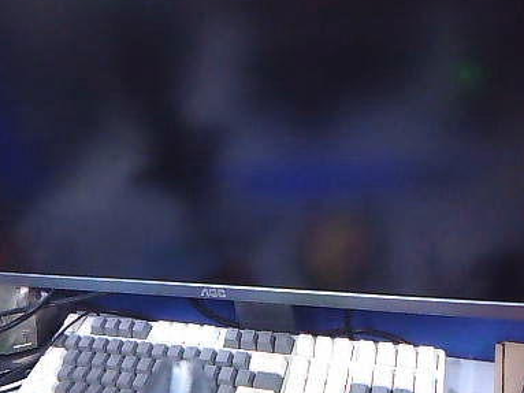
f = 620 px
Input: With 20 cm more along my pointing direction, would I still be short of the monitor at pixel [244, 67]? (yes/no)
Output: yes
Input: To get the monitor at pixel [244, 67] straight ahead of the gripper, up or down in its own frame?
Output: down
